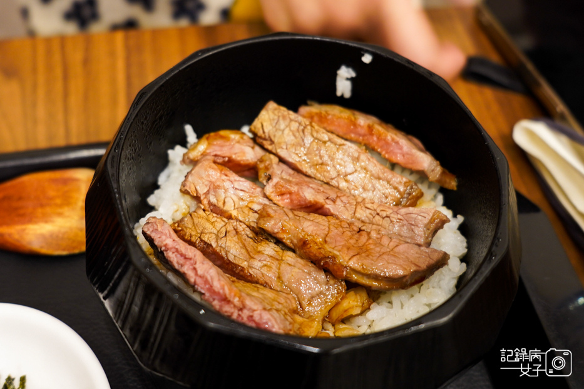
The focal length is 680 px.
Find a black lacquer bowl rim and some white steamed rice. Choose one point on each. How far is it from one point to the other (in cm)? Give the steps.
Black lacquer bowl rim: pixel (288, 339), depth: about 21.7 cm
White steamed rice: pixel (387, 299), depth: about 27.2 cm
Gap in the image plane: about 4.0 cm
Depth gap = 27.2 - 21.7 = 5.5 cm
Total distance = sqrt(gap in the image plane^2 + depth gap^2) = sqrt(4.0^2 + 5.5^2) = 6.8 cm
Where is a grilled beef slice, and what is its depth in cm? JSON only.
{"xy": [351, 248], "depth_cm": 26.0}
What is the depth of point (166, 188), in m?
0.307
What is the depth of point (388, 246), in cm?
26.3
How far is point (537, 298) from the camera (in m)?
0.291
